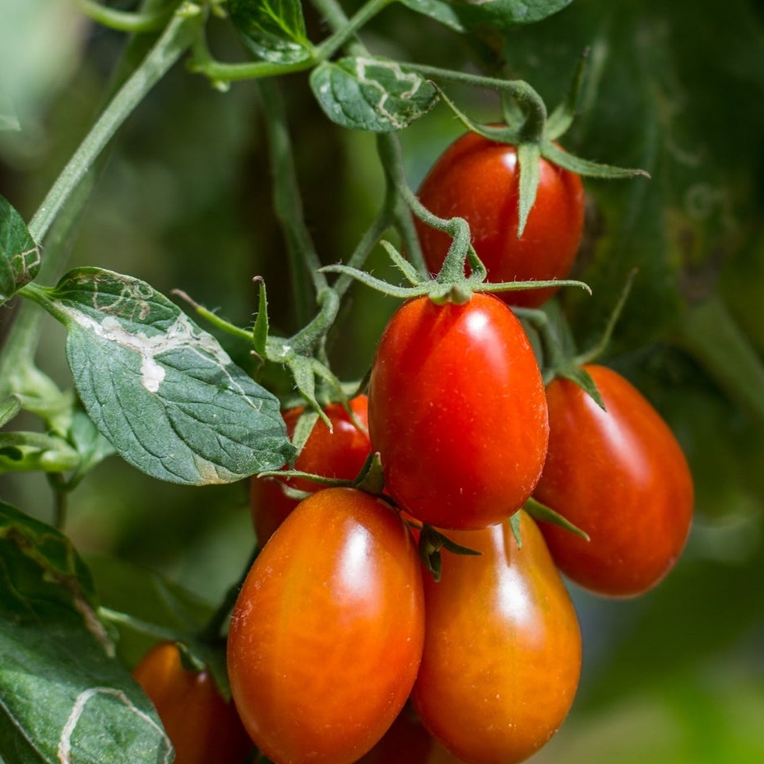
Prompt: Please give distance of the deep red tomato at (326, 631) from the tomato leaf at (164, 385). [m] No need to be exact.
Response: ~0.05 m

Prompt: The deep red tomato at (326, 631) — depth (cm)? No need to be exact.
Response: ~31 cm

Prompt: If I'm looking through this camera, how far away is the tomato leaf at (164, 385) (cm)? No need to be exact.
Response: ~32 cm

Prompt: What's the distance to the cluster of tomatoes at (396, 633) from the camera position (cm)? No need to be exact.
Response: ~32 cm

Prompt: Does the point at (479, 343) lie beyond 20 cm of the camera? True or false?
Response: true

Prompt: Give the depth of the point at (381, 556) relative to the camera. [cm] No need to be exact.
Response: ~32 cm

